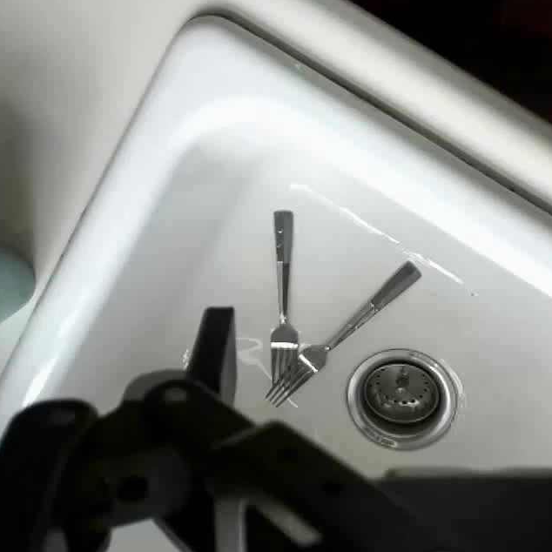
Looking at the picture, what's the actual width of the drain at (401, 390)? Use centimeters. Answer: 11 cm.
